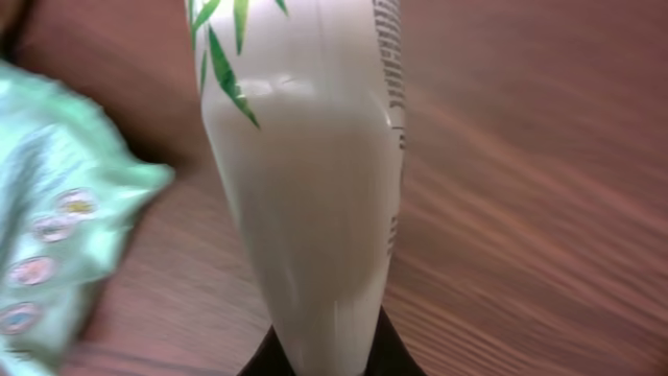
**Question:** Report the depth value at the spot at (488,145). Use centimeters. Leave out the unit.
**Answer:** 15.5

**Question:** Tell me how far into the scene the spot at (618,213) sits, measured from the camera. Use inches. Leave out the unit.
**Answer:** 6.5

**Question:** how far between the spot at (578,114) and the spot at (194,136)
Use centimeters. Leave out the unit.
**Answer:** 17.4

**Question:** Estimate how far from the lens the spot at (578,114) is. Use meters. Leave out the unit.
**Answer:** 0.155

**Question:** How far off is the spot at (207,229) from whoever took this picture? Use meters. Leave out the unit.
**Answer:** 0.155

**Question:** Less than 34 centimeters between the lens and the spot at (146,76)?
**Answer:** yes

